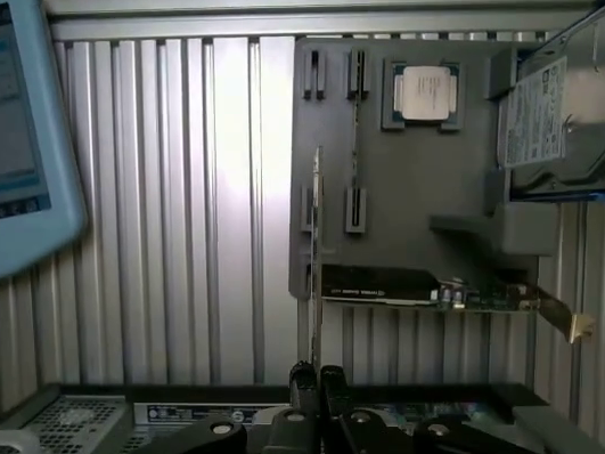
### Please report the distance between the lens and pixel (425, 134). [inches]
14.9

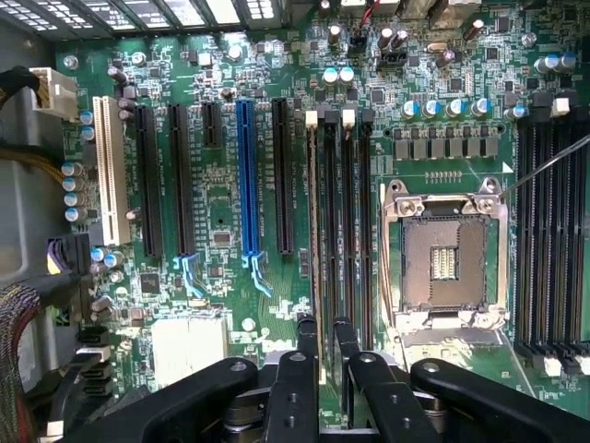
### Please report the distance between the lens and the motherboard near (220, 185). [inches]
8.7

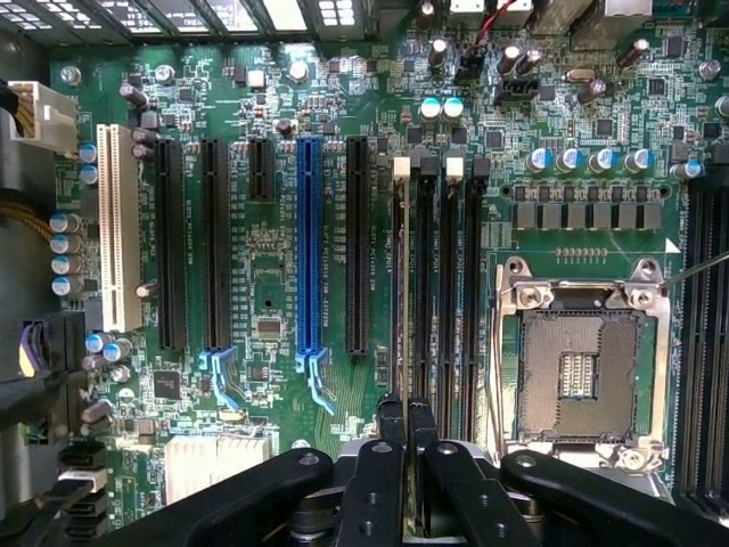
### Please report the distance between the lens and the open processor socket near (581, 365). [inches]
7.6

